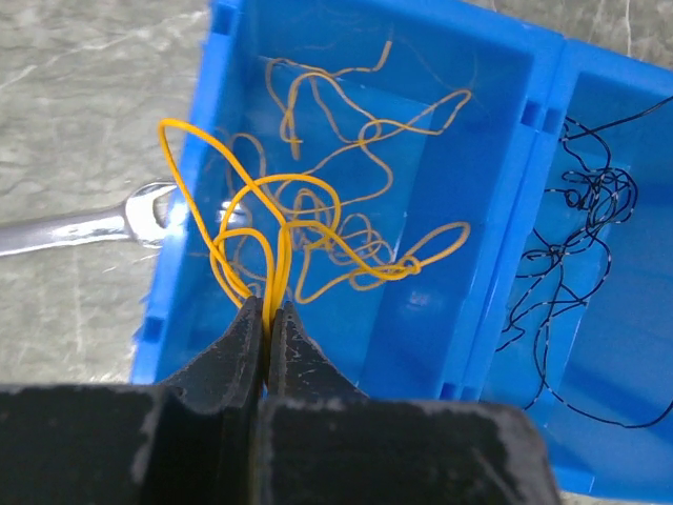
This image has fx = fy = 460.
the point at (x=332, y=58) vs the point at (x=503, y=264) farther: The point at (x=332, y=58)
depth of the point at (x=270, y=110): 295 mm
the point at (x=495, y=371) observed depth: 347 mm
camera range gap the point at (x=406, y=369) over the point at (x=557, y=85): 45 mm
